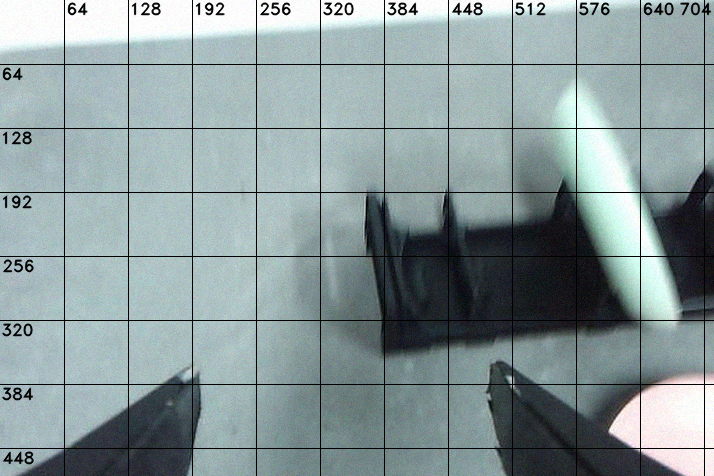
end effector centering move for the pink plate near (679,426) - 25.7 cm to the right, 21.3 cm down
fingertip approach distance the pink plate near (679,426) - 25.9 cm
